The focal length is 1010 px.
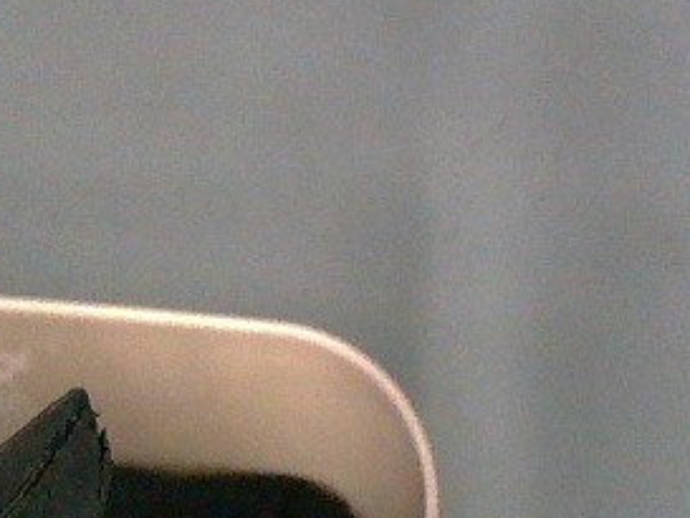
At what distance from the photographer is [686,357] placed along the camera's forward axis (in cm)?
55.8

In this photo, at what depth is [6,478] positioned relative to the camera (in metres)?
0.087

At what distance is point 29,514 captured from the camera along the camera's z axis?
0.282 ft

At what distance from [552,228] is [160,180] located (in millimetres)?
231

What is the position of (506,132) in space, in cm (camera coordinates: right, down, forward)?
(10.0, -7.8, 61.1)

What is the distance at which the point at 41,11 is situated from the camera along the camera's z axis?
636mm

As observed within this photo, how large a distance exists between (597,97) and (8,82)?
14.31 inches

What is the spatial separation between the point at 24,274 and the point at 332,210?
0.175 meters

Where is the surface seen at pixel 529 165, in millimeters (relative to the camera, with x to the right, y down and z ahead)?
(112, -57, 603)

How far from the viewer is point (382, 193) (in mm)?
594

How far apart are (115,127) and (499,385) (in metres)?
0.272

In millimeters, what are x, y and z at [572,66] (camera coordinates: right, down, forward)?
(146, -123, 629)

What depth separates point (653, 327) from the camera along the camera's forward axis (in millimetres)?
565

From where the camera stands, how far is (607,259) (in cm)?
58.0

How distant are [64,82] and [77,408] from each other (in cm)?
55.3

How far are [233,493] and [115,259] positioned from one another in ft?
0.633

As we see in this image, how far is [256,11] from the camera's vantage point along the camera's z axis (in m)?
0.639

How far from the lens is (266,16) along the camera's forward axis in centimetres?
63.7
